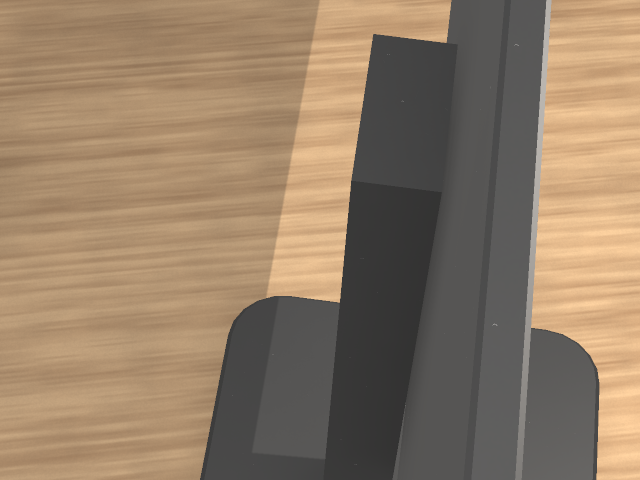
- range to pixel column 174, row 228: 765 millimeters
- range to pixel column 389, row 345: 499 millimeters
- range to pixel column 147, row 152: 791 millimeters
